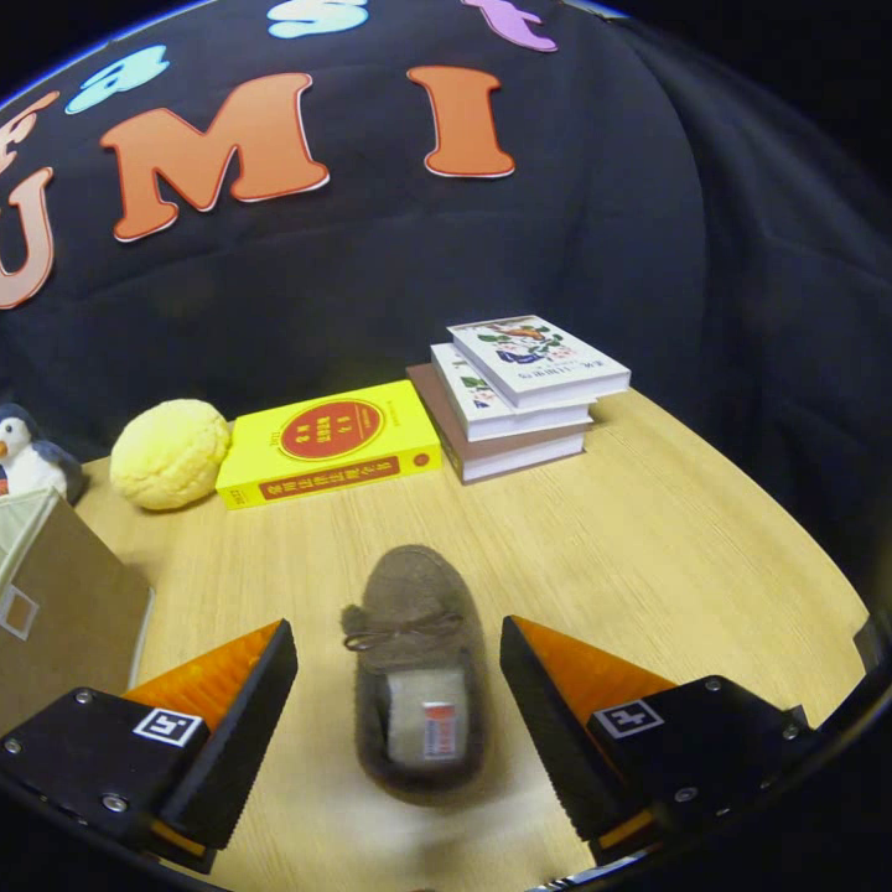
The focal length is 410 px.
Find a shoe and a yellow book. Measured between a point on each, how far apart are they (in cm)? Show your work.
Shoe: pixel (415, 642), depth ~ 21.8 cm
Yellow book: pixel (354, 437), depth ~ 47.0 cm
Difference across the image ~ 16.5 cm
Depth difference = 47.0 - 21.8 = 25.2 cm
Straight-line distance = sqrt(difference across the image**2 + depth difference**2) = sqrt(16.5**2 + 25.2**2) = 30.1 cm
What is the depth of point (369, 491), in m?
0.444
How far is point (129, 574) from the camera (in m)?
0.312
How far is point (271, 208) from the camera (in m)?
0.482
